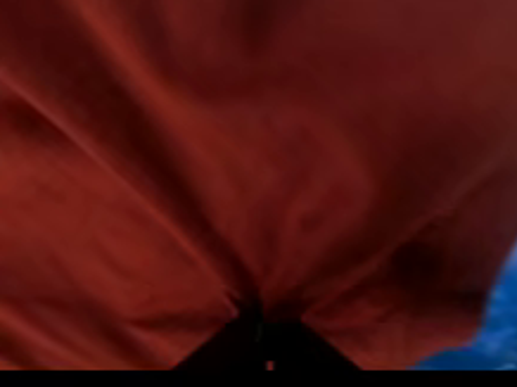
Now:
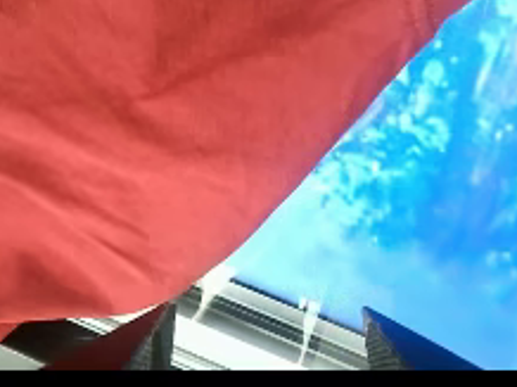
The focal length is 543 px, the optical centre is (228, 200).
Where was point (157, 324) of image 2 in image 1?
on the gripper
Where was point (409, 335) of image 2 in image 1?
on the gripper
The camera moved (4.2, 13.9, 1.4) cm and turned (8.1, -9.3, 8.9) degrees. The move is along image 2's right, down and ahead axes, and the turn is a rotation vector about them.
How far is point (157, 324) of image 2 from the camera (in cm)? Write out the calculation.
Match in image 1: it moves with the camera, so can't triangulate
Depth by eye: about 14.5 cm
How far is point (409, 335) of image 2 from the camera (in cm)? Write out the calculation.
Match in image 1: it moves with the camera, so can't triangulate
Depth by eye: about 13.7 cm
